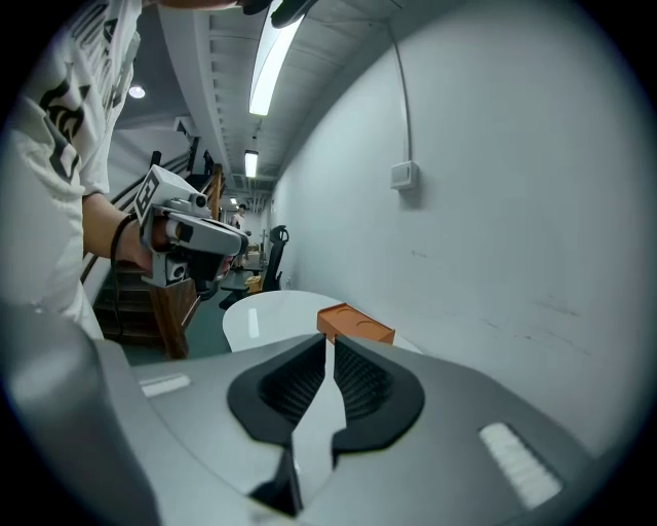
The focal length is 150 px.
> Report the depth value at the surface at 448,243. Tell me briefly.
Estimated at 40.4 cm.
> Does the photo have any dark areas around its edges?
Yes, the corners are black because of the round fisheye view.
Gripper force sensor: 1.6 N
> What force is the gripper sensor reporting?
The gripper force sensor reports 1.6 N.
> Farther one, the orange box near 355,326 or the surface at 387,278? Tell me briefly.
The surface at 387,278.
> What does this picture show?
A wide-angle view over a gripper's dark jaws shows an orange-brown box on a white table beside a plain wall, with a person on the left holding a handheld device.
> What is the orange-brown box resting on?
A white table
